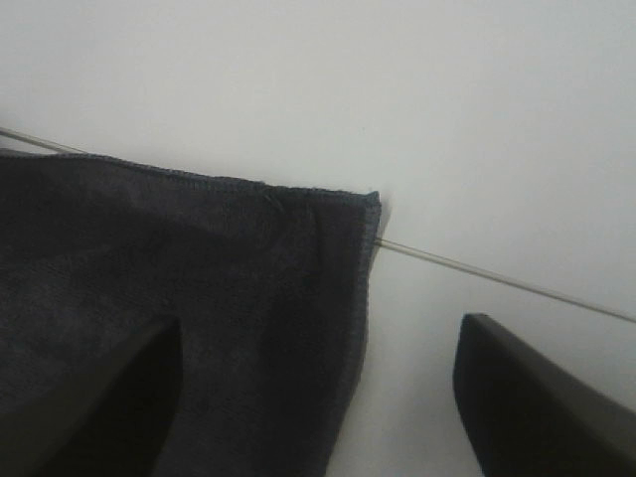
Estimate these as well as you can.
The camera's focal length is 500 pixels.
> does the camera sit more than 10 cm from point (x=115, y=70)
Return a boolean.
True
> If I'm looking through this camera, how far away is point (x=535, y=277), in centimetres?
Roughly 19.0 cm
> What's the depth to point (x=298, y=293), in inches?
Roughly 7.6 in
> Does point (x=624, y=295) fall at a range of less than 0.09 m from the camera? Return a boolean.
False
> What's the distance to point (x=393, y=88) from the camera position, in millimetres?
Roughly 231 mm
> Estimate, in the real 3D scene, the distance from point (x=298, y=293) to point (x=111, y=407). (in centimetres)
Roughly 11.3 cm
